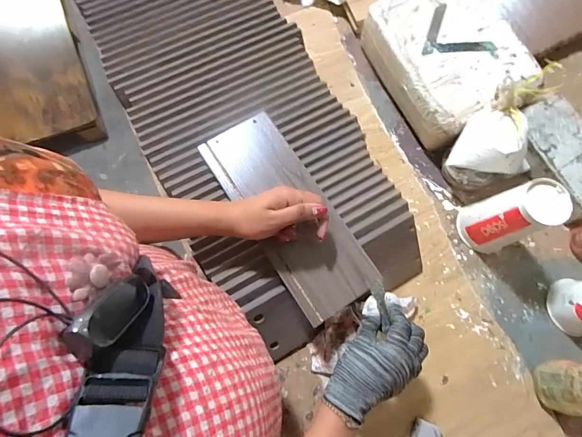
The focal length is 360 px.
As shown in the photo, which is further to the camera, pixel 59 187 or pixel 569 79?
pixel 569 79

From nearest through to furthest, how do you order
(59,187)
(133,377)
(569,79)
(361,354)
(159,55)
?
(133,377), (59,187), (361,354), (159,55), (569,79)

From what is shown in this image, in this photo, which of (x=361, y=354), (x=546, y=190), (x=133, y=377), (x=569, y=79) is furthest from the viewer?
(x=569, y=79)

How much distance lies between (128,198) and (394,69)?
1.602 ft

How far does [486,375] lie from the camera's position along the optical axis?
582 millimetres

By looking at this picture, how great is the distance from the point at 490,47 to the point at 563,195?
286 millimetres

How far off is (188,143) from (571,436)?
751mm

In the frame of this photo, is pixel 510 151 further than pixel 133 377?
Yes

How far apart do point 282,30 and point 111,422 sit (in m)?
0.61

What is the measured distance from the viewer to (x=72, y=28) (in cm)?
169.7

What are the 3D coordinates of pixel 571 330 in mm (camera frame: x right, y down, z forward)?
(461, 183, 595)

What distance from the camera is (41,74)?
1.60m

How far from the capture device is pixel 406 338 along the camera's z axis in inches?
17.08

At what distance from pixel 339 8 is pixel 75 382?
78.6 centimetres

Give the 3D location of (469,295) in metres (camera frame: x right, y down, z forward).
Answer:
(0.301, 0.130, 0.612)

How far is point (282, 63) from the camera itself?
604 millimetres

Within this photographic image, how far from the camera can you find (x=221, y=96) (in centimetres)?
58.3

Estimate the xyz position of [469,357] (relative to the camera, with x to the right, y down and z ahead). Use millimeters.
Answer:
(288, 224, 587)

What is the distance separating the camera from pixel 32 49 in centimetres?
177.7

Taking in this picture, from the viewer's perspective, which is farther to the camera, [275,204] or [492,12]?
[492,12]

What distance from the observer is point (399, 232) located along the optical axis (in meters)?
0.54

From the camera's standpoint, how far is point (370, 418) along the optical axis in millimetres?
554

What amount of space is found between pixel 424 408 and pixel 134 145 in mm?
1556
